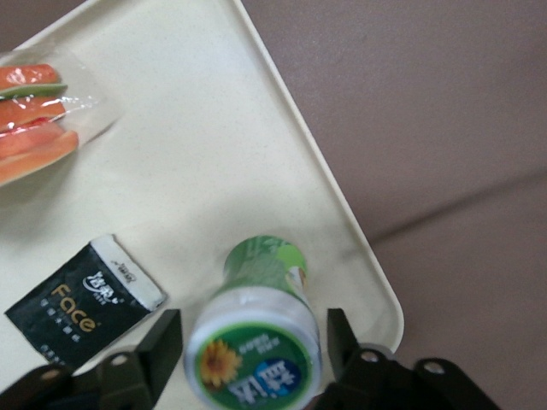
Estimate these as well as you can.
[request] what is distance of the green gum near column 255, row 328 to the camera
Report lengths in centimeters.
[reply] 12
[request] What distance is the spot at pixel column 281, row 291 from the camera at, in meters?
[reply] 0.13
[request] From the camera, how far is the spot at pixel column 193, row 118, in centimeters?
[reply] 20
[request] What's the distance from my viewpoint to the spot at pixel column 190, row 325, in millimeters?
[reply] 218
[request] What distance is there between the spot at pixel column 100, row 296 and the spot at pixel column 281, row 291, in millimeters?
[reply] 119
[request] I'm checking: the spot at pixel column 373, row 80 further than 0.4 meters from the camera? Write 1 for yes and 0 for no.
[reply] 0
